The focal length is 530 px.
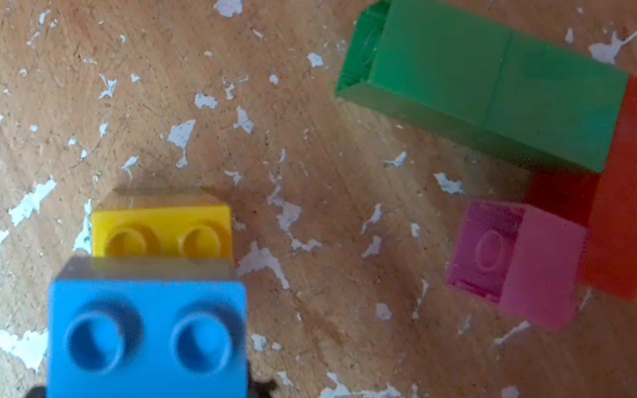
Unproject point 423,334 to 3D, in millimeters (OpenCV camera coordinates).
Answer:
(33, 43, 219)

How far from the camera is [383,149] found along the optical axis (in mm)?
212

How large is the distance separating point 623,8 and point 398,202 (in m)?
0.11

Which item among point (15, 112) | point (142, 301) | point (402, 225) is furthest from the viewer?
point (402, 225)

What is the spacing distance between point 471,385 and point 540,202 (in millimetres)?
65

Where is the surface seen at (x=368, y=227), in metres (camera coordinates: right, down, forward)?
(0.015, 0.008, 0.211)

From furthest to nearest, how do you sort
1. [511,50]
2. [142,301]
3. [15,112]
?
[511,50]
[15,112]
[142,301]

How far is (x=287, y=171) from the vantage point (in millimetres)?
201

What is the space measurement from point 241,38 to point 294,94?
28mm

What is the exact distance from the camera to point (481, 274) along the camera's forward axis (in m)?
0.21

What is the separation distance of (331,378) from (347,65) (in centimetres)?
10.4

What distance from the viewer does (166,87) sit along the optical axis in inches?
7.32

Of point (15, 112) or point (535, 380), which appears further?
point (535, 380)

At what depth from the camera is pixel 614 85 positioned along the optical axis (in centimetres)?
20.0

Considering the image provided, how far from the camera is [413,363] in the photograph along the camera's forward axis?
0.22m

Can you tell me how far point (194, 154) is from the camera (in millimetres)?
190

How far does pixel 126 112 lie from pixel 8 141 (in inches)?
1.74

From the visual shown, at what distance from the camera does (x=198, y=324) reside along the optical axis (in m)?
0.09

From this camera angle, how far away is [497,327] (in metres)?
0.23

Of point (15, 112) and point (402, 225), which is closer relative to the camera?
point (15, 112)

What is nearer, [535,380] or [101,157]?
[101,157]

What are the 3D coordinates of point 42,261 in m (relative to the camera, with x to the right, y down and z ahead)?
(-0.096, 0.022, 0.176)

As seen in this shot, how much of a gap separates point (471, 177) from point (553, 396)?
0.08 m
